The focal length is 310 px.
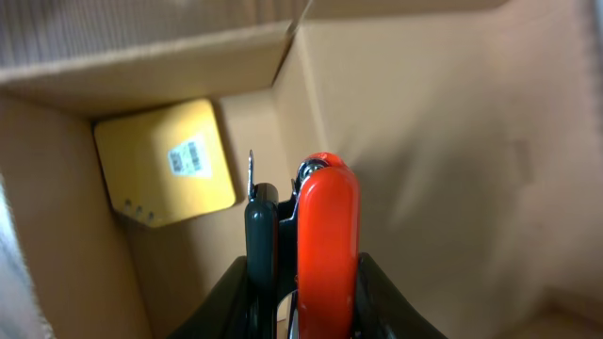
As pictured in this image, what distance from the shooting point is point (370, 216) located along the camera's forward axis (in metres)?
0.150

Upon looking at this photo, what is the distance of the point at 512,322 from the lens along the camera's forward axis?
177mm

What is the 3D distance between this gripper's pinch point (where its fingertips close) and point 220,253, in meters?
0.151

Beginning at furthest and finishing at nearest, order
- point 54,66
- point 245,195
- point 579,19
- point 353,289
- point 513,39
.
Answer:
point 245,195 > point 513,39 > point 579,19 > point 54,66 > point 353,289

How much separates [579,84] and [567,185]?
5.4 centimetres

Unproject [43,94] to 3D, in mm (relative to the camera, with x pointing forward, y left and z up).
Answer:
(145, 122, 35)

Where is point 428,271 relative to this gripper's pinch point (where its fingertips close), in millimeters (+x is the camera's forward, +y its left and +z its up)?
(66, -68, -20)

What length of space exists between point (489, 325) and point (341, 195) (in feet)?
0.539

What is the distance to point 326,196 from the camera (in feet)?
0.229

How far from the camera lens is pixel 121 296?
0.191 metres

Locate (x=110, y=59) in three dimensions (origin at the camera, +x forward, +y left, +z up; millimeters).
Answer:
(127, 79, 45)

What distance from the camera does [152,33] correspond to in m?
0.222

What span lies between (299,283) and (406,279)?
103 millimetres

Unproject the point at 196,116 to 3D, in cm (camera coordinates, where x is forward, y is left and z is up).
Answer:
(21.4, 7.2, 3.6)

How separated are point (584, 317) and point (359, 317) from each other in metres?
0.190

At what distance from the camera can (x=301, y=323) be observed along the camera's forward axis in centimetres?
7.5

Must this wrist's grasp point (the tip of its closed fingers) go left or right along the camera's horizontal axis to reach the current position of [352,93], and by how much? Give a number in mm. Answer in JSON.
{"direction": "right", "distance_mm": 26}

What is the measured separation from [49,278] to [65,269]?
1.2cm

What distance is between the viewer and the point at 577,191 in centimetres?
16.3

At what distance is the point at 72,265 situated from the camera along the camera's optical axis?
5.94 inches

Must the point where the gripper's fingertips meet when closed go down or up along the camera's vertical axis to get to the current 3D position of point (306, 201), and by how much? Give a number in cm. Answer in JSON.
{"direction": "up", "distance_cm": 2.7}

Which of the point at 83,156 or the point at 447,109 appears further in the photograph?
the point at 83,156

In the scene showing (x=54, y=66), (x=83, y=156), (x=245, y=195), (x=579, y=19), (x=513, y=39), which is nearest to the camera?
(x=54, y=66)

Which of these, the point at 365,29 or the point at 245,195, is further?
the point at 245,195

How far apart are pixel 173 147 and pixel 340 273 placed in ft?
0.567

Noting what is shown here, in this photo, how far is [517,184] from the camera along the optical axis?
18.2 centimetres

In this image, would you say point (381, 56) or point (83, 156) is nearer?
point (381, 56)
